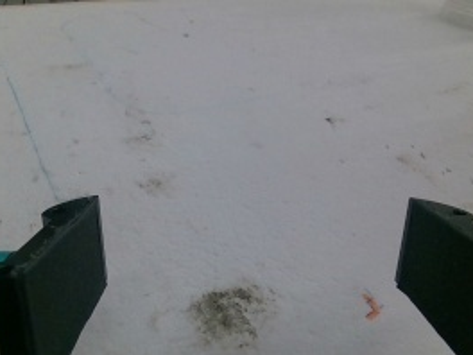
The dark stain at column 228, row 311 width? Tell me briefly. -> Width-wise, the dark stain at column 228, row 311 comes in at 0.030 m.
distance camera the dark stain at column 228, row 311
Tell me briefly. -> The dark stain at column 228, row 311 lies at roughly 0.141 m from the camera.
